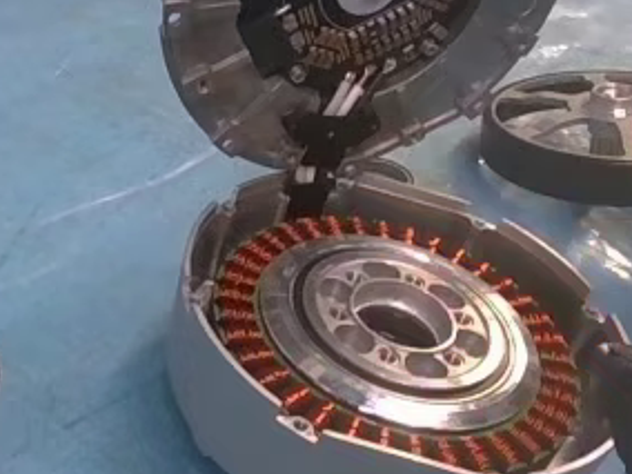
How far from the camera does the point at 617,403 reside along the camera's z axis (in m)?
0.099

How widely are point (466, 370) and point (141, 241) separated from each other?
93mm

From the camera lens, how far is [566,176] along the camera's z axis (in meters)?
0.277

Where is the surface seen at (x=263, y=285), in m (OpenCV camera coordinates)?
(-0.011, 0.010, 0.181)

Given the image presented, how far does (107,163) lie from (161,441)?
10.4 cm

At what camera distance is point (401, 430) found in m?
0.158

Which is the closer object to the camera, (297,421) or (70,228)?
(297,421)

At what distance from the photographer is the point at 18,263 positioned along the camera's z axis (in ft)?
0.673

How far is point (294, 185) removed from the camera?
20.4 centimetres

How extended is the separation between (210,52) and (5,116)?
106 mm

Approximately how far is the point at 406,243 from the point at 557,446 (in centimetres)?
6.0

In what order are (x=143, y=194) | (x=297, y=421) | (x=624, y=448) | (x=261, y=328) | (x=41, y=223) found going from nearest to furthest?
(x=624, y=448), (x=297, y=421), (x=261, y=328), (x=41, y=223), (x=143, y=194)

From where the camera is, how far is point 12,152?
24.2cm

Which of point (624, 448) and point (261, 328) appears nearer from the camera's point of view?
point (624, 448)

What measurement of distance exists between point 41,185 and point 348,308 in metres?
0.100

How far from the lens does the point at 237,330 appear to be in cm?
16.9

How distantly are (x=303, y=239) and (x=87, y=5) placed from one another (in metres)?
0.182

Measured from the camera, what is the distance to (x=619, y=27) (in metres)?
0.491

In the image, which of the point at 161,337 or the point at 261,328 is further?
the point at 161,337

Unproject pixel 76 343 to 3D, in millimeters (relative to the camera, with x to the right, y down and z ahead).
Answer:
(-53, 24, 189)

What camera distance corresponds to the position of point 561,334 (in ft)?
0.646

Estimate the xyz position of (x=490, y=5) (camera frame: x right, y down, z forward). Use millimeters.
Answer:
(36, -49, 196)

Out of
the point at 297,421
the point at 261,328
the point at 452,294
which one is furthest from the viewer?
the point at 452,294
